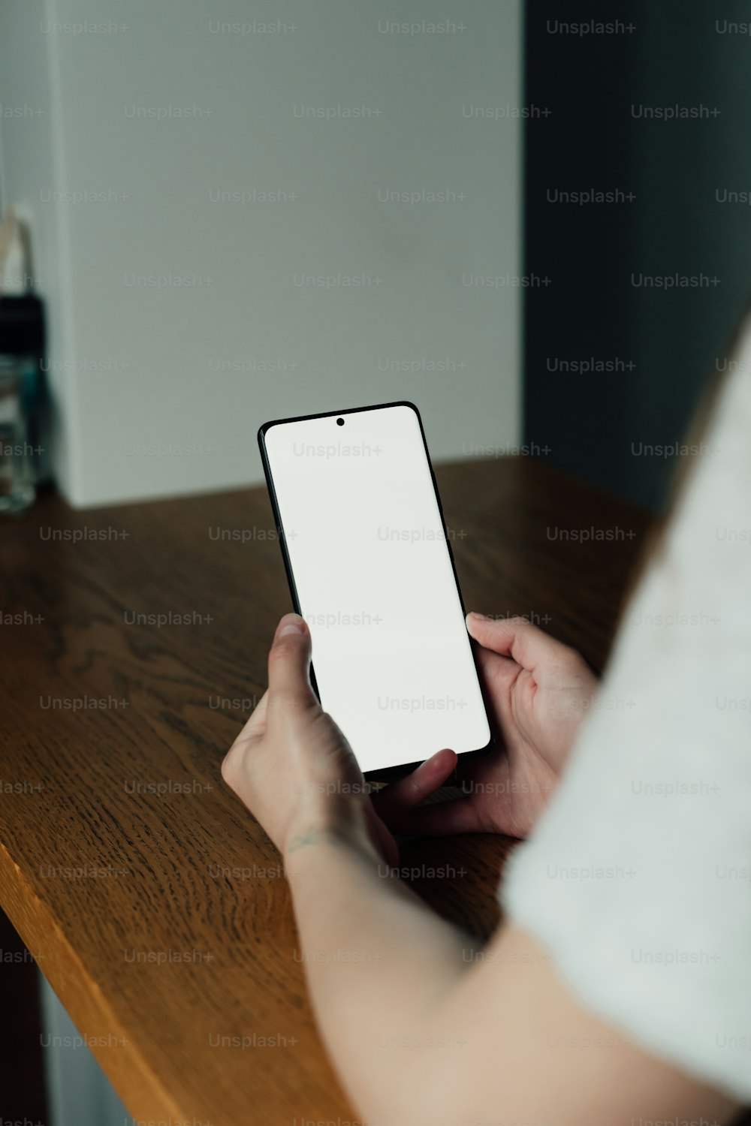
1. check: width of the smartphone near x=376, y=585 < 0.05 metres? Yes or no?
no
